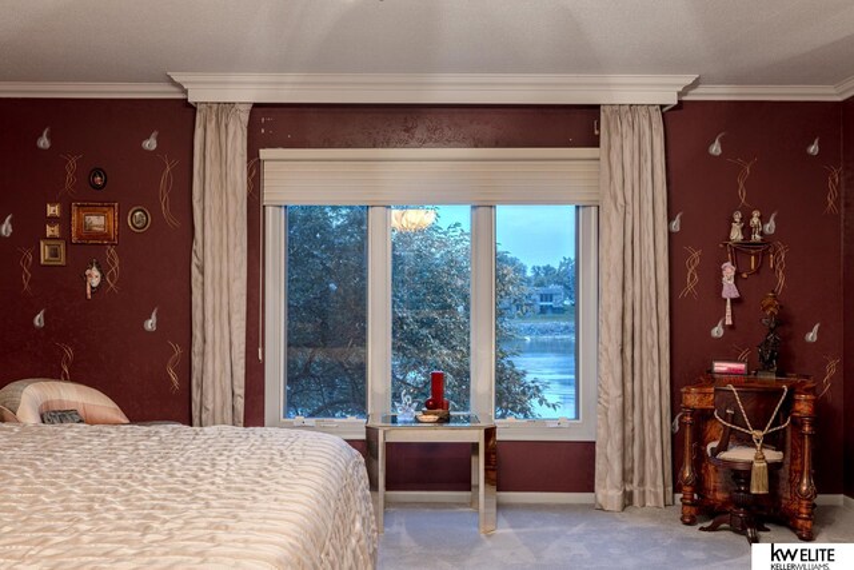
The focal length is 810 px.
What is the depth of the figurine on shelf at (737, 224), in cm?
477.0
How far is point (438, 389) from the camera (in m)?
4.512
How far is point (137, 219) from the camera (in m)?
4.863
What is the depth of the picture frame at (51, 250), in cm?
484.4
